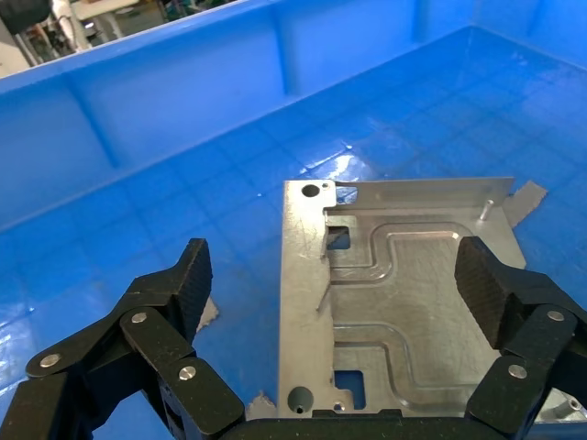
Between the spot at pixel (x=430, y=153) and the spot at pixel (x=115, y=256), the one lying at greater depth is the spot at pixel (x=430, y=153).
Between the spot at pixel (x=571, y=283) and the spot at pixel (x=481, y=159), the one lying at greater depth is the spot at pixel (x=481, y=159).
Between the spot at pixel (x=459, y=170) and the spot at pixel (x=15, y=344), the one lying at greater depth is the spot at pixel (x=459, y=170).
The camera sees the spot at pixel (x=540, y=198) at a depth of 0.317 meters.
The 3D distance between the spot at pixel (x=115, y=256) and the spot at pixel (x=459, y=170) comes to 0.299 meters.
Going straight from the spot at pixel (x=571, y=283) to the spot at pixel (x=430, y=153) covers 0.160 meters.
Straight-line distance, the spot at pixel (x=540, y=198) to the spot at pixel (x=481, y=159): 0.062 meters.
